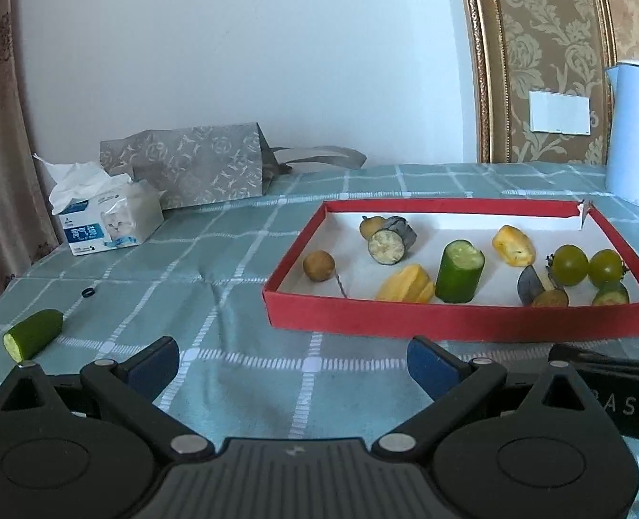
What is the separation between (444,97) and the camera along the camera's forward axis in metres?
0.713

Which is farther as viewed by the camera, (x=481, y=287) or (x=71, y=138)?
(x=71, y=138)

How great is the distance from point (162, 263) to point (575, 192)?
602 mm

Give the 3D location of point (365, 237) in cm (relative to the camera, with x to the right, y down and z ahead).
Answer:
(4.7, -2.3, 35.8)

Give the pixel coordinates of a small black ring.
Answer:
(88, 292)

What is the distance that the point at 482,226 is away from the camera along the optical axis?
0.360 metres

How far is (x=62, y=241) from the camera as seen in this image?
98.2cm

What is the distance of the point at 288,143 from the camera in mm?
798

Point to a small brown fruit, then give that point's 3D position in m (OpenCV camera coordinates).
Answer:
(319, 265), at (0.000, 0.005, 0.303)

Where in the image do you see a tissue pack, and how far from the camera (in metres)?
(108, 219), 0.416 metres

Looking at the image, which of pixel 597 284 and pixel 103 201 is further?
pixel 103 201

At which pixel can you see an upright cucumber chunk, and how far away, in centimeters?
[459,271], 24.6 centimeters

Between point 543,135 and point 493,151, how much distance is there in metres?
0.140

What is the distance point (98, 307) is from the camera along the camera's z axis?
312 millimetres

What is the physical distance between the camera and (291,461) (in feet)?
0.183

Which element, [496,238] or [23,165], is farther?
[23,165]

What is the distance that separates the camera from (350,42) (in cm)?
67.8

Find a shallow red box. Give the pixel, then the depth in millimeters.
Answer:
(463, 316), 211 millimeters

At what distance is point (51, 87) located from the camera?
2.458 feet

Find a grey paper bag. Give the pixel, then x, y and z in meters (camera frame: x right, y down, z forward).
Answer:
[189, 167], at (-0.203, -0.145, 0.519)

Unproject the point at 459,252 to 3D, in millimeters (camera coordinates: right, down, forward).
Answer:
(107, -5, 257)

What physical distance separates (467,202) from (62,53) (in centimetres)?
110.7

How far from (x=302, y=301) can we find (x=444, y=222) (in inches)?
8.26
